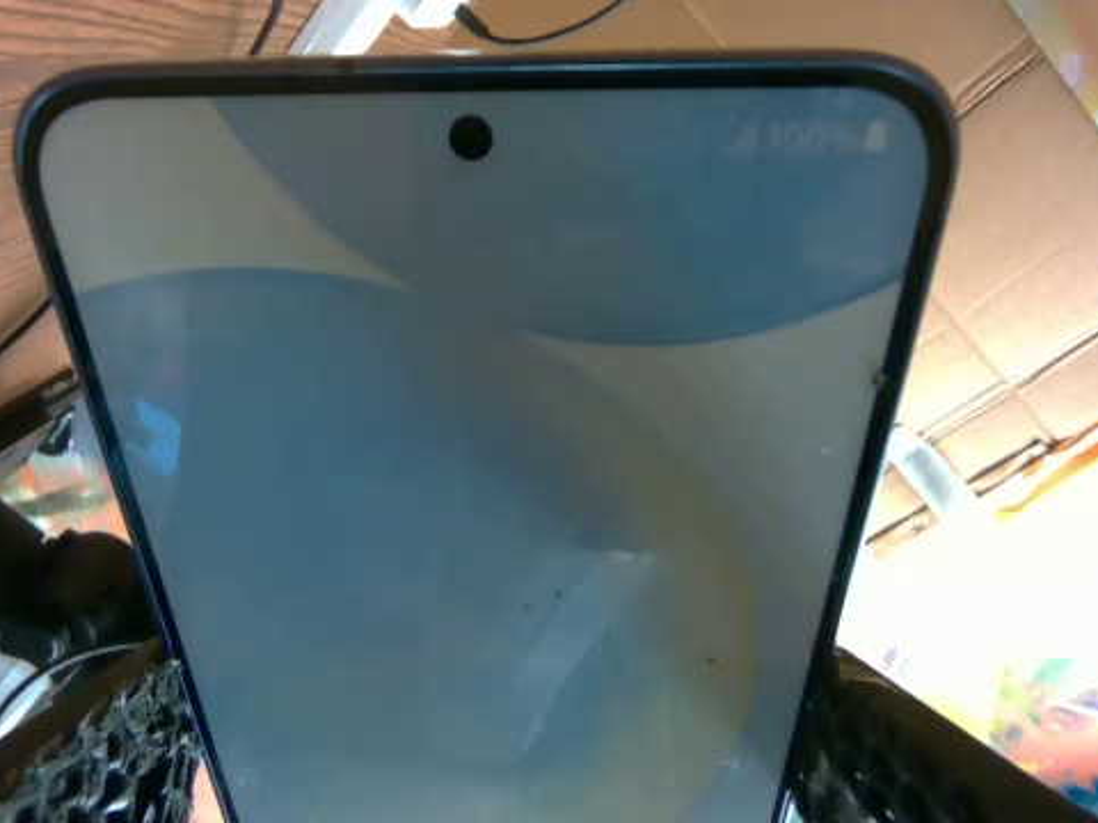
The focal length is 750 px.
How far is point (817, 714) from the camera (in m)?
0.087
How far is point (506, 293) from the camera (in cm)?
6.3
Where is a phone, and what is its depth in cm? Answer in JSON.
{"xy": [490, 458], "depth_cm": 7.1}
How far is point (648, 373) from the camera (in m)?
0.066
